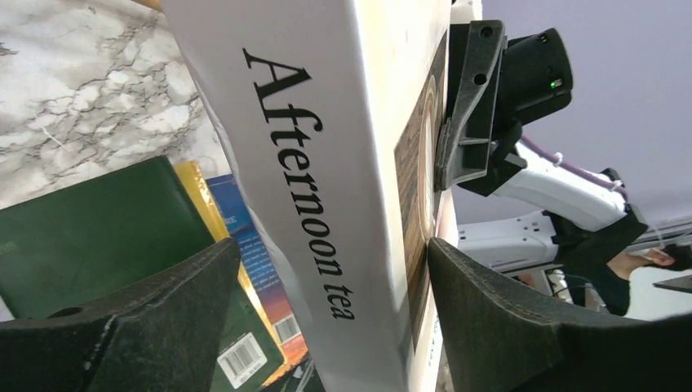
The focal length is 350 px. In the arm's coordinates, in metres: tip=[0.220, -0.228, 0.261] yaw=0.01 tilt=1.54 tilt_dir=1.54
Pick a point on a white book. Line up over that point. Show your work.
White book: pixel (318, 73)
Going straight down, the gripper lands at: (61, 339)
Gap right in the image ≈ -0.075 m (measured in the arm's xy plane; from this camera angle, the point appears right of the landing spot)
Gap up in the image ≈ -0.014 m (measured in the arm's xy plane; from this camera angle, the point appears above the landing spot)
Image right, in the arm's axes = (cos(yaw), sin(yaw)) = (cos(0.01), sin(0.01)) = (1.000, 0.010)
Image up, in the arm's axes = (-sin(yaw), cos(yaw)) = (-0.010, 1.000)
Move = gap right × image right + gap up × image up = -0.075 × (1.000, 0.010) + (-0.014) × (-0.010, 1.000) = (-0.075, -0.015) m
Target = tip + move = (0.220, -0.228) + (-0.075, -0.015) = (0.145, -0.243) m
Length of the move = √((-0.075)² + (-0.015)²) = 0.076 m
Lined up to begin with (within 0.02 m)? 0.076 ≥ 0.02, so no
